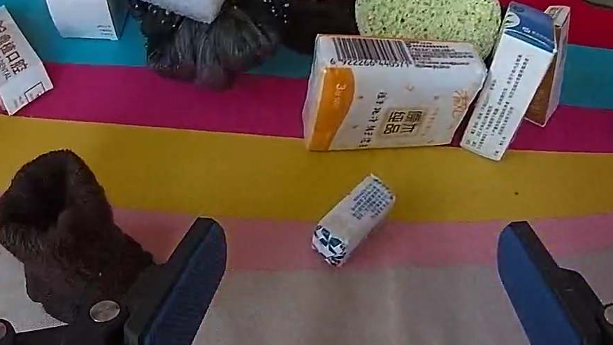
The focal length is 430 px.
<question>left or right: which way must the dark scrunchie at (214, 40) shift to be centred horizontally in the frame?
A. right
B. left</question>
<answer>A. right</answer>
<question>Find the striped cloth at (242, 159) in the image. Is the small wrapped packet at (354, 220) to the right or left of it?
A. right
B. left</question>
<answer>A. right</answer>
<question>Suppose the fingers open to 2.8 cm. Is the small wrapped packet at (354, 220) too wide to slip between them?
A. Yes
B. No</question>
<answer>B. No</answer>
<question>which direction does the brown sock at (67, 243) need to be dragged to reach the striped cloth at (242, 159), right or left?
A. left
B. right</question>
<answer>B. right</answer>
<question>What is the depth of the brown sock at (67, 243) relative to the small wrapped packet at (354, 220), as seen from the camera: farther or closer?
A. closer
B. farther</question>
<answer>A. closer</answer>
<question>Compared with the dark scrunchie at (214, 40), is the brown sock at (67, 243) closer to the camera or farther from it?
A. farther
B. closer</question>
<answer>B. closer</answer>
